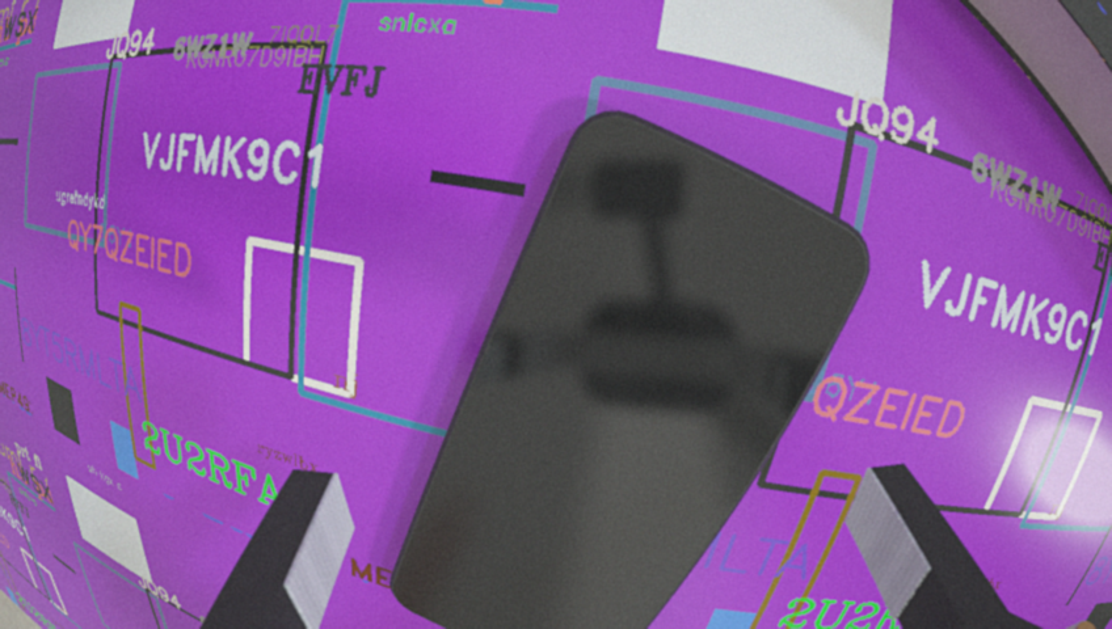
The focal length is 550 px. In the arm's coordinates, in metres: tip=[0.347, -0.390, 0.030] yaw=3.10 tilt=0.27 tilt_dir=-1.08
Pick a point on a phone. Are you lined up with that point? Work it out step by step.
Phone: at (626, 384)
Spot straight below the gripper: (619, 428)
Error right in the image ≈ 0.001 m
Error up in the image ≈ 0.012 m
Image right, in the arm's axes = (cos(yaw), sin(yaw)) = (cos(3.10), sin(3.10)) = (-0.999, 0.042)
Image up, in the arm's axes = (-sin(yaw), cos(yaw)) = (-0.042, -0.999)
Move = error right × image right + error up × image up = 0.001 × (-0.999, 0.042) + 0.012 × (-0.042, -0.999) = (-0.002, -0.012) m
New position = tip + move = (0.347, -0.390) + (-0.002, -0.012) = (0.345, -0.402) m
Length of the move = √((-0.002)² + (-0.012)²) = 0.012 m
Lined up (within 0.02 m)? 0.012 < 0.02, so yes
